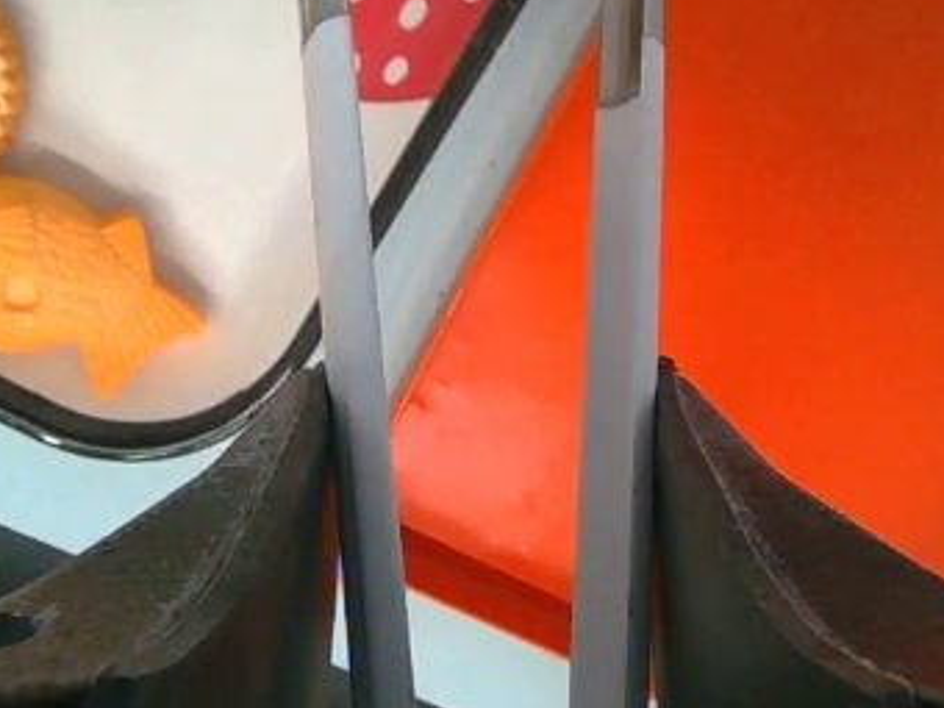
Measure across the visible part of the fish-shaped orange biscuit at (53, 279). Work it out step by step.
Real size ≈ 3.6 cm
Edge pixels: (25, 350), (84, 203)
Size in pixels = √((84 − 25)² + (350 − 203)²) = 158 px
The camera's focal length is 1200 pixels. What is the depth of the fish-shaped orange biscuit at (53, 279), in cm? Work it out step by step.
Depth = focal length × real size ÷ size in pixels = 1200 × 3.6 ÷ 158 = 27.3 cm
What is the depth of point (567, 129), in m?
0.274
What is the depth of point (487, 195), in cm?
27.9
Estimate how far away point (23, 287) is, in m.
0.253
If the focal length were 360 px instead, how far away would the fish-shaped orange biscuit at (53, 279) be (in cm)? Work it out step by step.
Depth = focal length × real size ÷ size in pixels = 360 × 3.6 ÷ 158 = 8.2 cm
